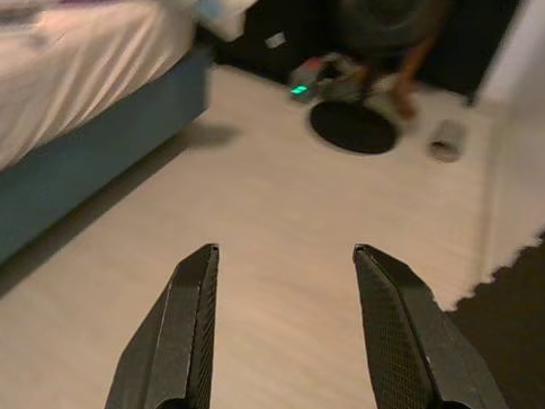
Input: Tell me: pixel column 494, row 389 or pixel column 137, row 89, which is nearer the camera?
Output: pixel column 494, row 389
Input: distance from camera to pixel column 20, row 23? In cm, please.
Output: 76.7
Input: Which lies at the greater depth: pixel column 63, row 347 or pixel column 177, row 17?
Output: pixel column 177, row 17
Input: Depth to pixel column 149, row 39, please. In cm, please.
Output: 100.1
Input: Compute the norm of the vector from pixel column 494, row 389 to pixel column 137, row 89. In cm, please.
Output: 108.1
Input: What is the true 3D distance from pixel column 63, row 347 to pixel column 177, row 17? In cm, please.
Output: 77.0
